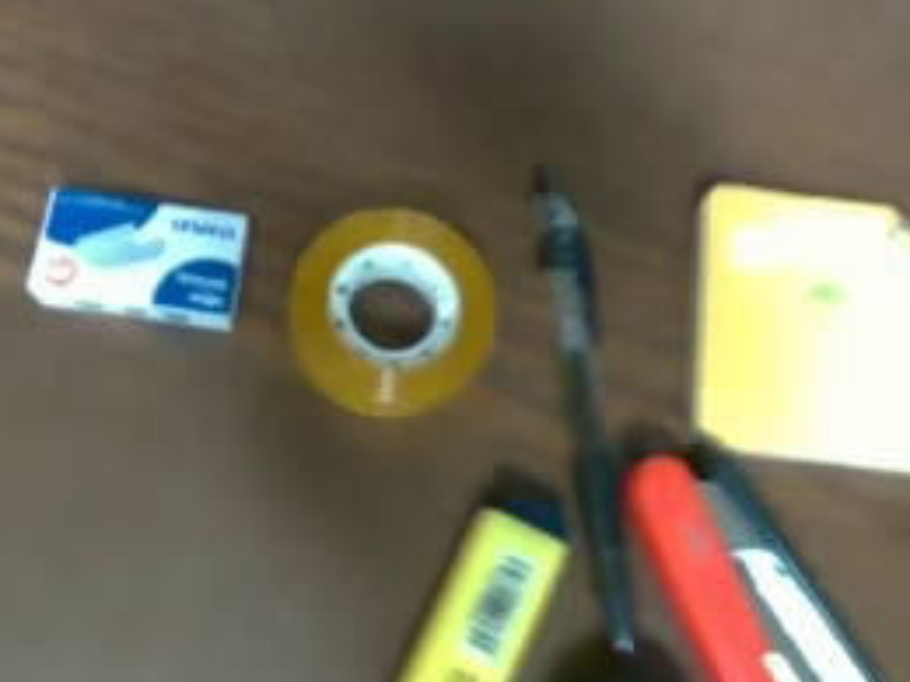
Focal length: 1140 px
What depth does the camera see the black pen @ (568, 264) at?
33.0 cm.
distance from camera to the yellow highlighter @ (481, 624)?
29.4 cm.
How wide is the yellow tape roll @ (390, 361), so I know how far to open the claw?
5.5 cm.
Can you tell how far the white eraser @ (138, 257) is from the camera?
30.2 cm.
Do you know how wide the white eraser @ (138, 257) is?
3.3 cm.
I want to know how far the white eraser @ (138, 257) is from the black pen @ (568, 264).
11.9 cm.
